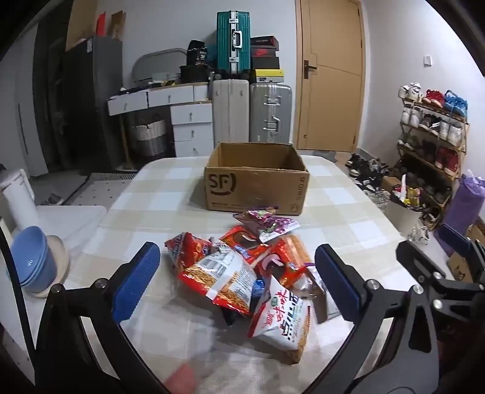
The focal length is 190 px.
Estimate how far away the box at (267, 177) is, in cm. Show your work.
Actual size ≈ 23.2 cm
Edges: (204, 174), (309, 180)
Size in pixels = √((309 − 204)² + (180 − 174)²) = 105 px
Distance = focal length × actual size ÷ size in pixels = 190 × 23.2 ÷ 105 = 42.0 cm
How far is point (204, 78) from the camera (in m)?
1.634
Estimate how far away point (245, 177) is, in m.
0.400
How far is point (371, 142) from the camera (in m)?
2.283
